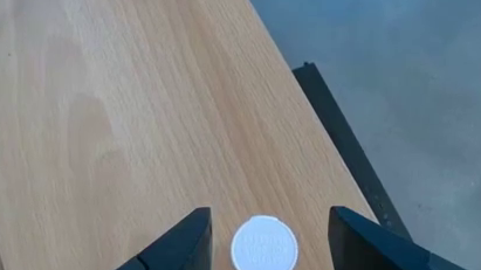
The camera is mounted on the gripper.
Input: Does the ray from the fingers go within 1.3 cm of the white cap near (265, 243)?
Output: No
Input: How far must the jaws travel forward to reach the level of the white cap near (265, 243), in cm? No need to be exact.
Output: 3 cm
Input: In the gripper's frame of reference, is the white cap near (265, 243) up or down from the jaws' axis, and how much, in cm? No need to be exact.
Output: Down: 3 cm
